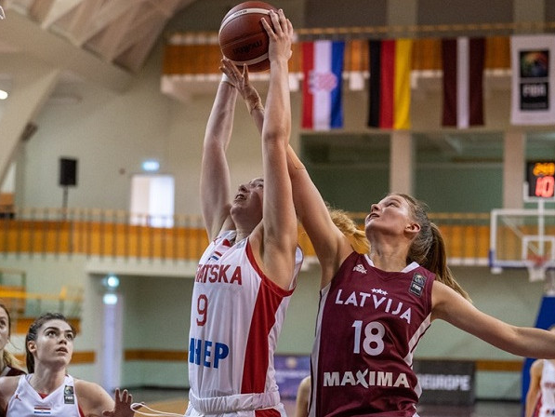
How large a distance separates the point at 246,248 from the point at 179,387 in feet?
70.0

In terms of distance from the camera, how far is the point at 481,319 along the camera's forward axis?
146 inches

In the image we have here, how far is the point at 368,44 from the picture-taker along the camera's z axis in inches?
831

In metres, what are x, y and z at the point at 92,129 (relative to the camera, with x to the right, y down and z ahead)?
(-4.47, -1.90, 24.82)

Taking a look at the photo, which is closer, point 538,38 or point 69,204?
point 538,38

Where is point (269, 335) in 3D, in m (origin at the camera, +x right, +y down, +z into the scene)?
(-0.03, 0.47, 3.79)

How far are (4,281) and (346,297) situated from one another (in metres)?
19.1

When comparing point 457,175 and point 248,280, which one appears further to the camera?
point 457,175

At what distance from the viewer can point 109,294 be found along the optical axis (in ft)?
76.6

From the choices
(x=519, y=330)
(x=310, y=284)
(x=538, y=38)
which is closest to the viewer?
(x=519, y=330)

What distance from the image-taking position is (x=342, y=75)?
2097 centimetres

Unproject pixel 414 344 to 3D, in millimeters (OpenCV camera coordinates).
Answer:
(490, 488, 3716)

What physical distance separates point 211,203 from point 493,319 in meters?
1.29

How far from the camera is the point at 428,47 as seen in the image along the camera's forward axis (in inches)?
837

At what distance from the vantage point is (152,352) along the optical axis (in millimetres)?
24880

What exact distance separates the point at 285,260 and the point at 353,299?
0.30 m

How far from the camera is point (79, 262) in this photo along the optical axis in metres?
22.2

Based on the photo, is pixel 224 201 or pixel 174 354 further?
pixel 174 354

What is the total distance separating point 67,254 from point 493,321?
19248mm

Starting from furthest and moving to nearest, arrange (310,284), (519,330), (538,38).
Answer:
(310,284) → (538,38) → (519,330)

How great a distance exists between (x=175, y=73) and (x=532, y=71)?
24.7 ft

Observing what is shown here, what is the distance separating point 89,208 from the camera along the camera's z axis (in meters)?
24.6

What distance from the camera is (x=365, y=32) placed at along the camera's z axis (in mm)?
22953
